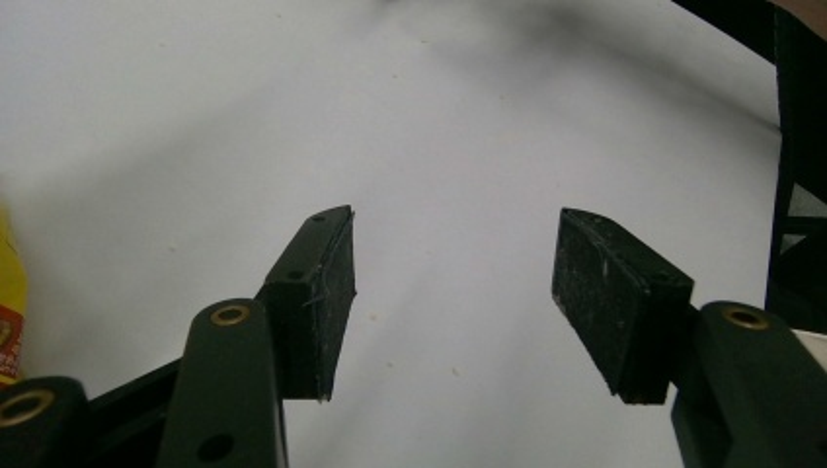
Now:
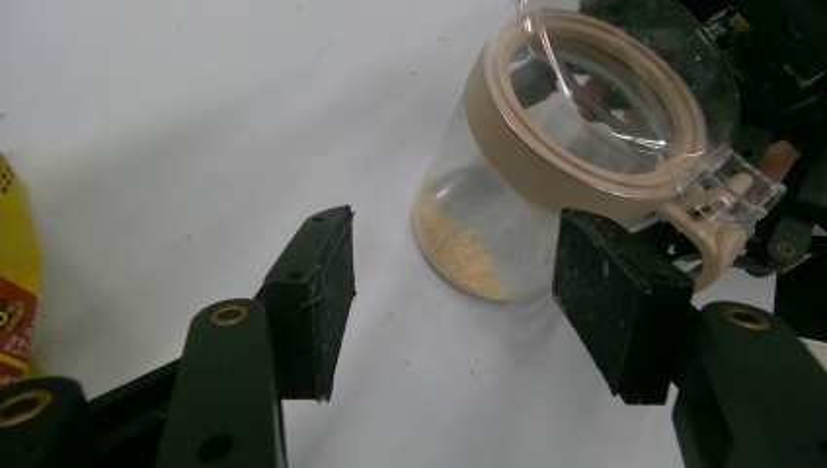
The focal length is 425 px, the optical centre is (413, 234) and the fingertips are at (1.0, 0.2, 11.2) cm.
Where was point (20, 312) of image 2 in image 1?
[6, 331]
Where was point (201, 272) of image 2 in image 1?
[189, 284]
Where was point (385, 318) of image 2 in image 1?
[367, 321]
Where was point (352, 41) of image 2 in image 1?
[333, 48]
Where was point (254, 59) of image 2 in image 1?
[236, 71]
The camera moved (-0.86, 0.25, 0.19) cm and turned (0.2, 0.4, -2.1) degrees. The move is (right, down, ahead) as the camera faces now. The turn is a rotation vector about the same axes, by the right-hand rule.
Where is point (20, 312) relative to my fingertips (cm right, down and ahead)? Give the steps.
In image 1: (6, 331)
Lens distortion: small
With the camera's turn undone = (6, 331) rotated by (-0.2, -0.4, 2.1) degrees = (-3, 318)
Disparity in x = -3 - 20 = -23 px
Pixels from centre = -3 - 413 = -416 px
Depth = (focal length * move right - pixels from centre * move ahead) / disparity = (425 * (-0.86) - (-416) * 0.19) / (-23) = (-365.5 - (-79.04)) / (-23) = -286.46 / (-23) = 12.5 cm
Right of the camera = (x - centre x) * depth / focal length = (20 - 413) * 12.5 / 425 = -11.6 cm
Down from the camera = (y - centre y) * depth / focal length = (312 - 234) * 12.5 / 425 = 2.3 cm
From the fingertips = (right, down, depth) - fingertips = (-11.6, 2.3, 12.5) - (1.0, 0.2, 11.2) = (-12.6, 2.1, 1.3) cm
Between the fingers? no
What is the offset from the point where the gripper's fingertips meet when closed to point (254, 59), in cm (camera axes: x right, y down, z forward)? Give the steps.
In image 1: (236, 71)
Lens distortion: small
With the camera's turn undone = (236, 71) rotated by (-0.2, -0.4, 2.1) degrees = (239, 66)
Disparity in x = 239 - 254 = -15 px
Pixels from centre = 239 - 413 = -174 px
Depth = (focal length * move right - pixels from centre * move ahead) / disparity = (425 * (-0.86) - (-174) * 0.19) / (-15) = (-365.5 - (-33.06)) / (-15) = -332.44 / (-15) = 22.2 cm
Right of the camera = (x - centre x) * depth / focal length = (254 - 413) * 22.2 / 425 = -8.3 cm
Down from the camera = (y - centre y) * depth / focal length = (59 - 234) * 22.2 / 425 = -9.1 cm
From the fingertips = (right, down, depth) - fingertips = (-8.3, -9.1, 22.2) - (1.0, 0.2, 11.2) = (-9.3, -9.3, 11.0) cm
Between the fingers? no
